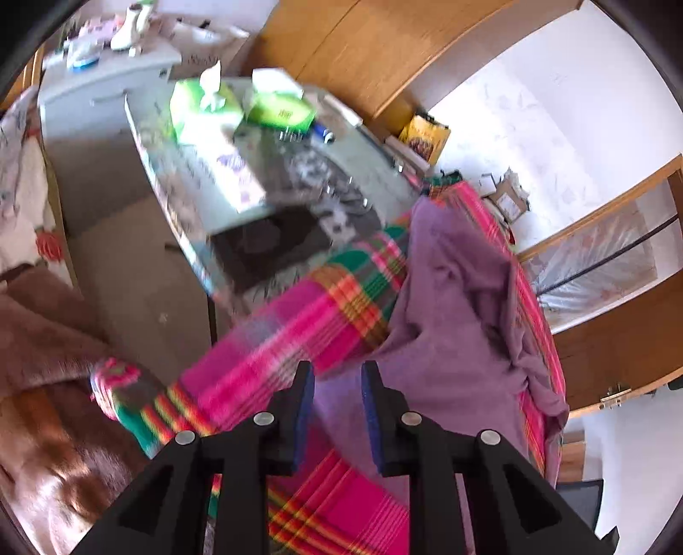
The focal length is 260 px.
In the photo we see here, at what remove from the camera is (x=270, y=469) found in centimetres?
6.3

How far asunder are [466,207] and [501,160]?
39.47 inches

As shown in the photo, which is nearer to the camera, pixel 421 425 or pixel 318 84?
pixel 421 425

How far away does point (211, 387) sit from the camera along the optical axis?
12.5cm

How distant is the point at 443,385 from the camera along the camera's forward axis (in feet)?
0.66

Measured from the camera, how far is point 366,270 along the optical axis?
0.22 metres

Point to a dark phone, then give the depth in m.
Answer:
[273, 243], 0.316 m

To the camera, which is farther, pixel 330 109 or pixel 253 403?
pixel 330 109

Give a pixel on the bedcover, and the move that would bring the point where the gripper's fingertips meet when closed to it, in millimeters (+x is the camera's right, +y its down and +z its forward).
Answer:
(278,341), offset (-37, -9, 26)

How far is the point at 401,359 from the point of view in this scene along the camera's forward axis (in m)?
0.18

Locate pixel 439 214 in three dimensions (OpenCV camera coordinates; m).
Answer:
(0.123, -0.103, 0.290)

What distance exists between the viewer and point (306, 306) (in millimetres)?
177

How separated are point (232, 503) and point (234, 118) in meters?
0.44

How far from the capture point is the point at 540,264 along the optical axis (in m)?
1.40

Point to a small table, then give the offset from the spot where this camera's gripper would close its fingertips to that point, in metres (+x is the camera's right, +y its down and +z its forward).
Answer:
(383, 170), offset (0.109, -0.346, 0.441)

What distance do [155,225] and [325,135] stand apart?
0.75 m

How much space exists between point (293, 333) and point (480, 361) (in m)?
0.20

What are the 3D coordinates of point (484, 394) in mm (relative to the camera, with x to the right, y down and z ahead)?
(149, 97, 225)

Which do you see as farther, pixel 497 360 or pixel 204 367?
pixel 497 360

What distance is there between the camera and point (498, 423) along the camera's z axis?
0.24 m
